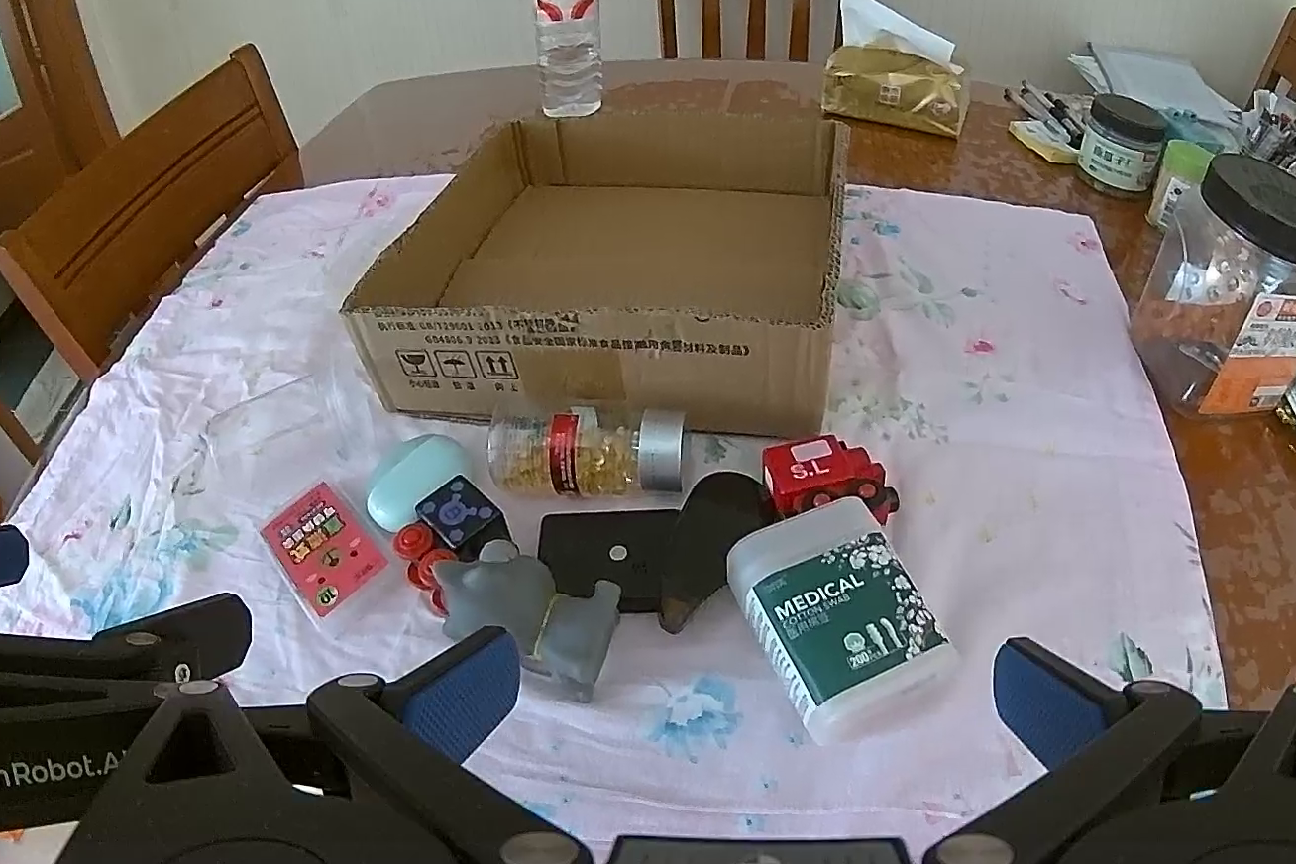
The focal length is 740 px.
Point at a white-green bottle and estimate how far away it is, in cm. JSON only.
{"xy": [852, 639], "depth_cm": 26.2}
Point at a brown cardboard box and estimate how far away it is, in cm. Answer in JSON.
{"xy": [654, 260], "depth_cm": 45.8}
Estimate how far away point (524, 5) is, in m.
1.221
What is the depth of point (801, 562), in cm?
28.2
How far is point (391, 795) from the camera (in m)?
0.064
